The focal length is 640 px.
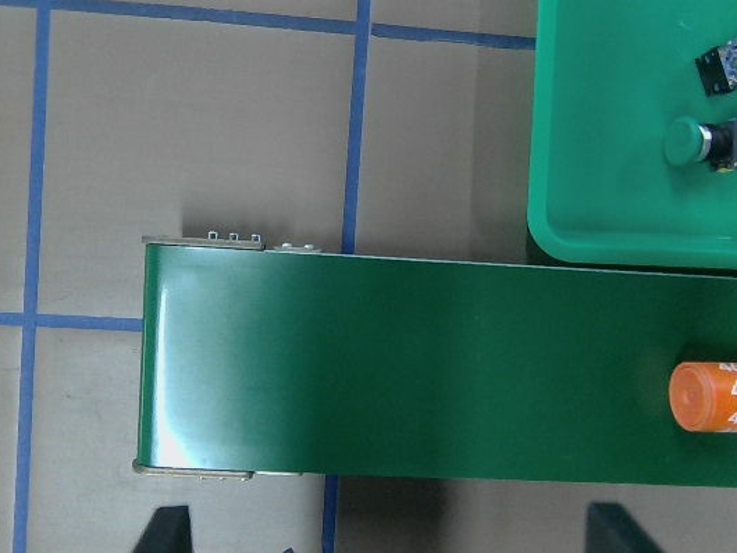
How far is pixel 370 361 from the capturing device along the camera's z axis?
433 mm

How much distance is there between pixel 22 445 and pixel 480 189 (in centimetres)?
40.8

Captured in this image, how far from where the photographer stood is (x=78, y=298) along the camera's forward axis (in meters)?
0.486

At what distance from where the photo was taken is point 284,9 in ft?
1.609

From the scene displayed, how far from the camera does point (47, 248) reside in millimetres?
482

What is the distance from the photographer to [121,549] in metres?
0.498

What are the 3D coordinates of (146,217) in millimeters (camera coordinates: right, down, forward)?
(-170, -45, 488)

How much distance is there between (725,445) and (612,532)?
390 mm

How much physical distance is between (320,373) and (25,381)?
0.238 meters

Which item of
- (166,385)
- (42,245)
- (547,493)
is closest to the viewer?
(166,385)

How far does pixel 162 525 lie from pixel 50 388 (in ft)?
1.348

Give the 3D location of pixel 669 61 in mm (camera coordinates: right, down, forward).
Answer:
(238, -170, 517)

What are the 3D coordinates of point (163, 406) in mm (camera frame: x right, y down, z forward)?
(-137, 87, 424)

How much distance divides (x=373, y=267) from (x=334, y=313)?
4.0cm

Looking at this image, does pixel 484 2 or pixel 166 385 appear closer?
pixel 166 385

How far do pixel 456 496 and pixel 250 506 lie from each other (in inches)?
6.47

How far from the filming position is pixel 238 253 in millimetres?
422

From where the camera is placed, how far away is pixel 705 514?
54.0 centimetres

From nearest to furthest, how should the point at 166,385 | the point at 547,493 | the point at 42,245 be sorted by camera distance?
the point at 166,385, the point at 42,245, the point at 547,493

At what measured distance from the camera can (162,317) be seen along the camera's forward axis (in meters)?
0.421

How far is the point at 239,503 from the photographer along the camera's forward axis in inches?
19.87

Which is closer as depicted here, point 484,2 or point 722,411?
point 722,411
